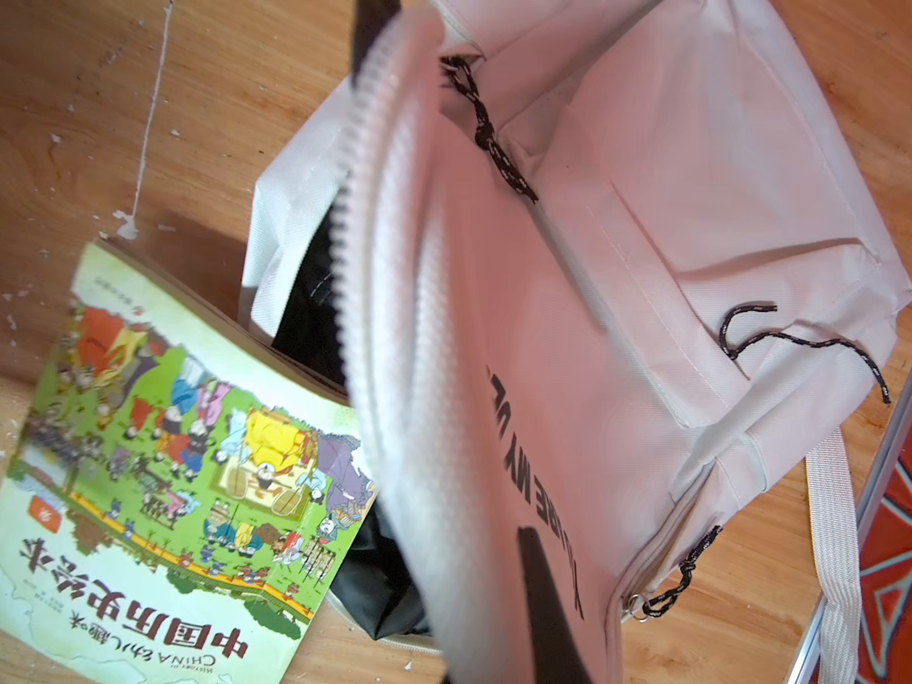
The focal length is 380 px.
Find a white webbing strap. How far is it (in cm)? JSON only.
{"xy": [832, 511], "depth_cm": 29.8}
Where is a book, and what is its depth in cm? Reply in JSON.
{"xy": [186, 495], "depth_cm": 20.4}
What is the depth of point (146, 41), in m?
0.22
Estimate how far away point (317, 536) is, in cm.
21.1
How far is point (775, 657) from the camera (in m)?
0.30
